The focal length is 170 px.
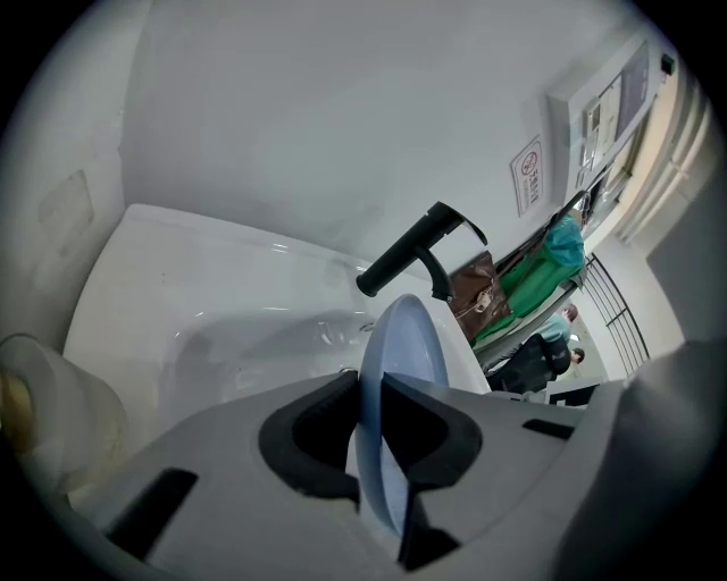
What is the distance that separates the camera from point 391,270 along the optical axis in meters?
0.26

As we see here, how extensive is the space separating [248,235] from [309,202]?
0.332 ft

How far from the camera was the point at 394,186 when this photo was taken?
25.6 centimetres

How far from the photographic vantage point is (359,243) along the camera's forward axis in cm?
33.6

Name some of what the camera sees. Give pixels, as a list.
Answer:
- blue plate (406, 342)

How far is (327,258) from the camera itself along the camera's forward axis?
27.3cm

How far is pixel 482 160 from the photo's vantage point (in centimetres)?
24.1

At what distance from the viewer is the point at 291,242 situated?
0.24 metres

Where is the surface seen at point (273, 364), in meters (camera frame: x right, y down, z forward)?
(-0.136, 0.115, 0.232)

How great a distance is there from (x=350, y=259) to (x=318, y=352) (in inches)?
6.90

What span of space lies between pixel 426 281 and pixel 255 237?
459 millimetres

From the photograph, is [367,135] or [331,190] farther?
[331,190]

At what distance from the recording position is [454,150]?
219mm

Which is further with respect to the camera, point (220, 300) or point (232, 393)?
point (232, 393)

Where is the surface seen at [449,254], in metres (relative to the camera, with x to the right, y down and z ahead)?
(0.254, -0.103, 0.469)

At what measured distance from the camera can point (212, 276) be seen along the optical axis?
146 mm

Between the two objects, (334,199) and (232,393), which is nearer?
(232,393)

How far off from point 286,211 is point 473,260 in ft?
1.91
